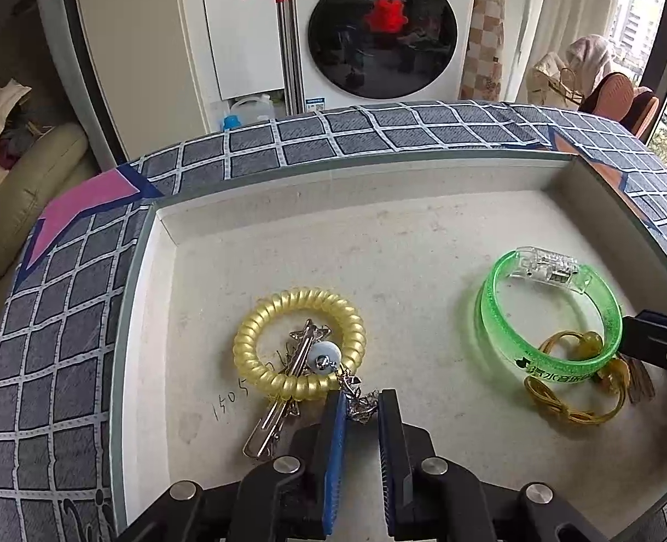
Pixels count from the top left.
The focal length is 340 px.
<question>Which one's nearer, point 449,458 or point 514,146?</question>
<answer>Point 449,458, it seems.</answer>
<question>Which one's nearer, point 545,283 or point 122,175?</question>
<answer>Point 545,283, it seems.</answer>
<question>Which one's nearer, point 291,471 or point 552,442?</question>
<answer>Point 291,471, it seems.</answer>
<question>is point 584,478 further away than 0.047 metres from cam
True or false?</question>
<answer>True.</answer>
